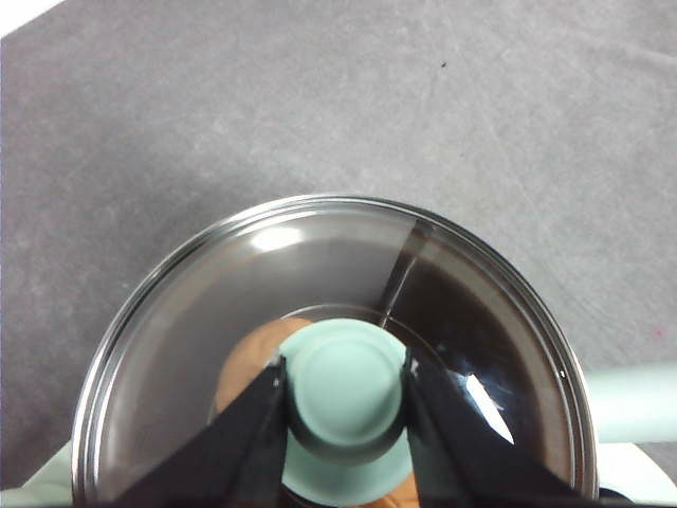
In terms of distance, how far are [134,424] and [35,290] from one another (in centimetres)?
20.6

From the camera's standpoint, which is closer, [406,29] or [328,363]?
[328,363]

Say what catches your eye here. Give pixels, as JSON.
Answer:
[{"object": "glass lid", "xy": [211, 318]}]

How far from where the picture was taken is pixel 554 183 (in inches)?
14.28

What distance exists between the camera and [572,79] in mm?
405

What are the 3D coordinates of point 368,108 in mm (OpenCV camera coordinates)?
(18, -116, 383)

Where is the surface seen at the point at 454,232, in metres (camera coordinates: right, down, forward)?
(0.041, -0.009, 0.184)

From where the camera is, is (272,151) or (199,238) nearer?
(199,238)

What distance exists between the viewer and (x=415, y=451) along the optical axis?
0.352 ft

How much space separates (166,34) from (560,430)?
1.340 feet

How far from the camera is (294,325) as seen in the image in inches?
7.30

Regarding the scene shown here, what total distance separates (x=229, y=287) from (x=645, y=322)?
28.5 cm

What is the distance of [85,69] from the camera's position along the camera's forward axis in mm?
383

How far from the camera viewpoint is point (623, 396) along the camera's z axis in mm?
184

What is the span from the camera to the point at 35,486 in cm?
20.0

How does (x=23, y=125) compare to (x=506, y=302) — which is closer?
(x=506, y=302)

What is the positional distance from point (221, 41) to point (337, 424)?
0.379 metres

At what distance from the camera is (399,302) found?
19.5 centimetres
